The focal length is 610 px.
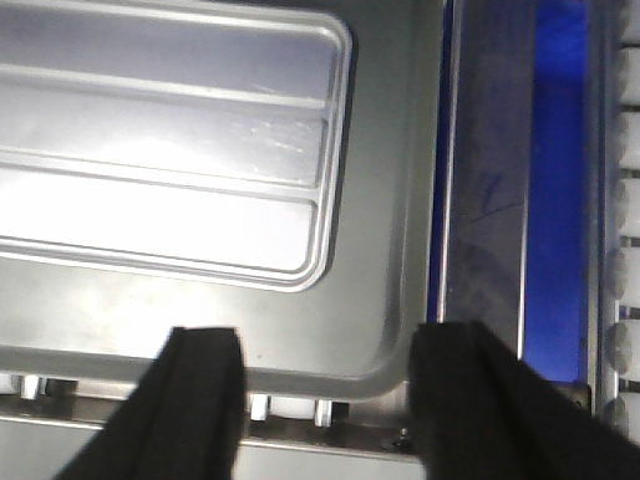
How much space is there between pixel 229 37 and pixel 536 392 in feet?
0.884

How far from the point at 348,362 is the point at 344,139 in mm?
106

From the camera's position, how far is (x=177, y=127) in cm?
30.9

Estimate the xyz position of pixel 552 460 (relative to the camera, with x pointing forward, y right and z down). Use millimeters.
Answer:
(69, 25, 24)

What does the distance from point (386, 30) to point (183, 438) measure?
0.883ft

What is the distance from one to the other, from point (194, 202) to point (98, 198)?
4.8cm

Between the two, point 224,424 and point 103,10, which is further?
point 103,10

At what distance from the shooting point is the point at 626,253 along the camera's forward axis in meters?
0.293

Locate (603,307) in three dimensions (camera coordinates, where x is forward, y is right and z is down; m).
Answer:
(0.292, 0.132, 0.031)

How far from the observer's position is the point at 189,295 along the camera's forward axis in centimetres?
29.1

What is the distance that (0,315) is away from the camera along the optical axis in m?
0.293

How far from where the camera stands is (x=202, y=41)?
31.1 cm

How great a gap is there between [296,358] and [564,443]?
0.723ft

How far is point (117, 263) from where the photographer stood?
29.3cm

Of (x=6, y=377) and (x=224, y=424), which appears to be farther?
(x=6, y=377)

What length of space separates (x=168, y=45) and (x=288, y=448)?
20.8cm

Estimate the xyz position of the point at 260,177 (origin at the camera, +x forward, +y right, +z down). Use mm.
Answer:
(298, -29, -31)

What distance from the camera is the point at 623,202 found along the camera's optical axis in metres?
0.295

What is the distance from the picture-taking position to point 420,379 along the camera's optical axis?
0.309ft

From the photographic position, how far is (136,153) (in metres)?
0.309

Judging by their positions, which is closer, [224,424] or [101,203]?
[224,424]
